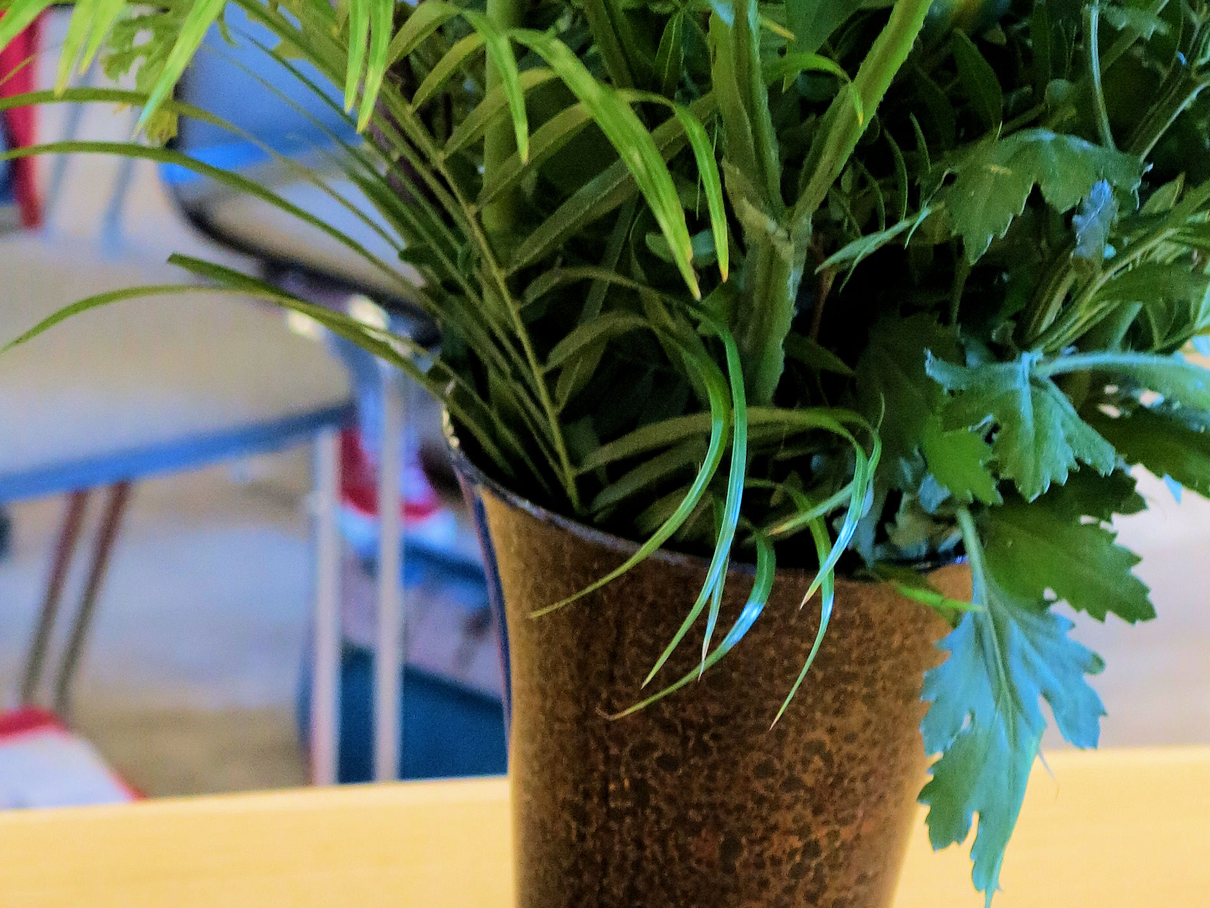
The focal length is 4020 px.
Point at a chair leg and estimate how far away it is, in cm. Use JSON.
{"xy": [387, 590], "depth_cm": 251.3}
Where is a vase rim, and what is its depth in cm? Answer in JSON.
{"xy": [667, 548], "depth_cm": 104.9}
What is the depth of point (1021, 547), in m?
1.022
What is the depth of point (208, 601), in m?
3.345
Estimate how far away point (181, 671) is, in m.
3.167
